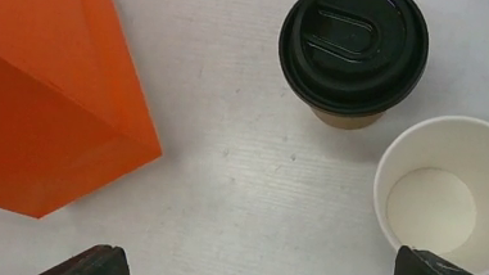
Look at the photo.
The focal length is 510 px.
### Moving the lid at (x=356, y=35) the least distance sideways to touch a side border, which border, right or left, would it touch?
right

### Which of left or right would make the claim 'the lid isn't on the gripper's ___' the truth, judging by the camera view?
left

